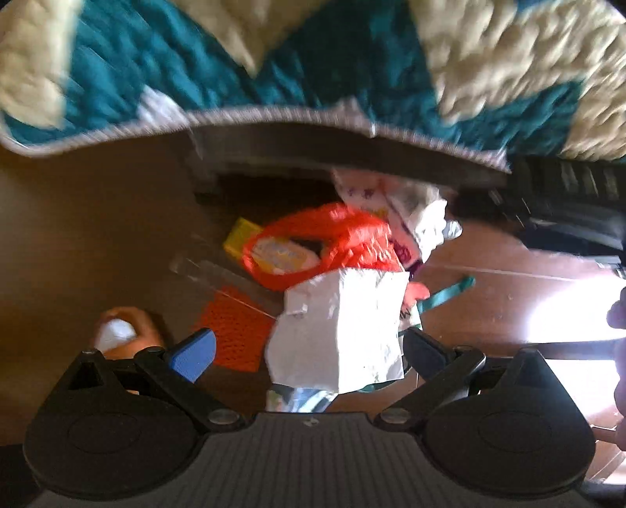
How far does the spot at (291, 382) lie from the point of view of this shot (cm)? It's about 28.0 centimeters away.
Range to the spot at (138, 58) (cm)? It's roughly 12.1 centimeters from the lens.
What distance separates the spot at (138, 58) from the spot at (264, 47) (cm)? roughly 7.8 centimeters
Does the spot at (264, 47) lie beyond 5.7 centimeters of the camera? yes
